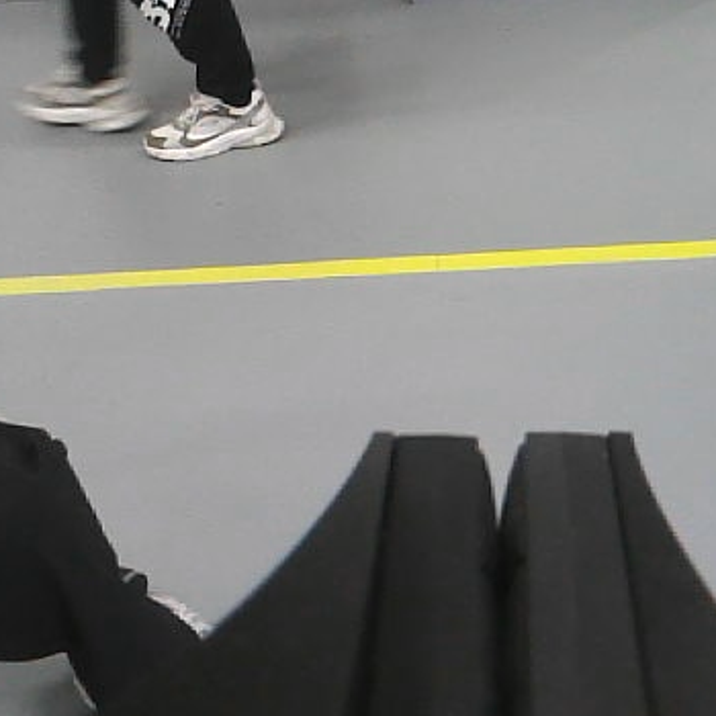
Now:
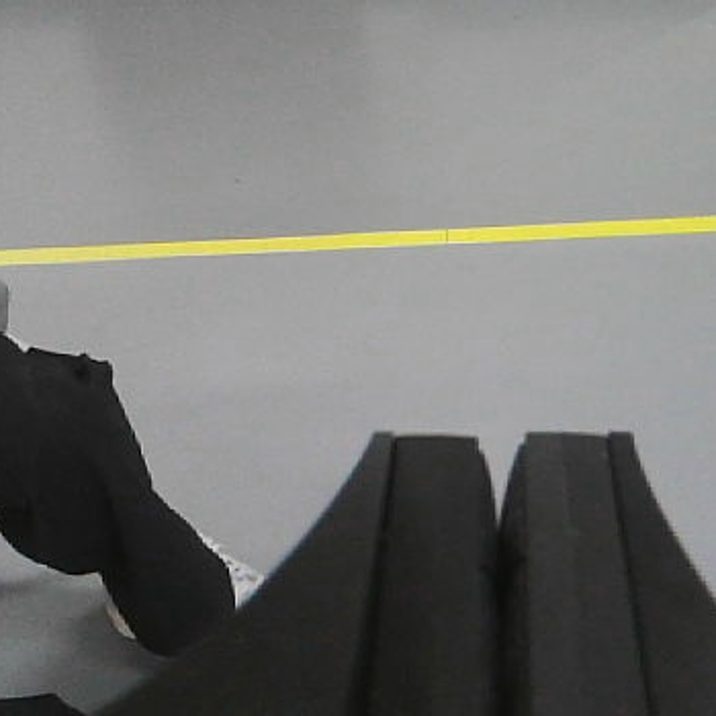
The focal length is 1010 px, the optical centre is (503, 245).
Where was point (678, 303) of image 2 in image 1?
[678, 336]
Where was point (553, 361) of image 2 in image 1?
[549, 399]
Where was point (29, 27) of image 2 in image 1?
[6, 41]
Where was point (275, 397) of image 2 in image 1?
[255, 441]
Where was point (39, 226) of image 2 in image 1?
[11, 253]
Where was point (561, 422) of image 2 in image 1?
hidden
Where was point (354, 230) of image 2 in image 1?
[340, 257]
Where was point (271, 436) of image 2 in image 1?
[251, 485]
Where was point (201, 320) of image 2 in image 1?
[179, 355]
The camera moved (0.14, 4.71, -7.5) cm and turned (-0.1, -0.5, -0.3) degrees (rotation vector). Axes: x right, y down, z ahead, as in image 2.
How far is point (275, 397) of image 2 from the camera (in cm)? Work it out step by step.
Match in image 1: (255, 441)
Lens distortion: small
Without the rotation = (255, 441) rotated by (0.1, 0.5, 0.3) degrees = (263, 437)
Parallax in y = 437 - 397 = 40 px
Pixels from centre = 437 - 245 = 192 px
Depth = (focal length * move down - pixels from centre * move ahead) / parallax = (1010 * 4.71 - 192 * (-7.5)) / 40 = (4757.1 - (-1440)) / 40 = 6197.1 / 40 = 154.9 cm
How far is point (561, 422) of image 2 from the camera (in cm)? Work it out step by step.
Match in image 1: hidden, so can't triangulate
Depth ~ 141.0 cm
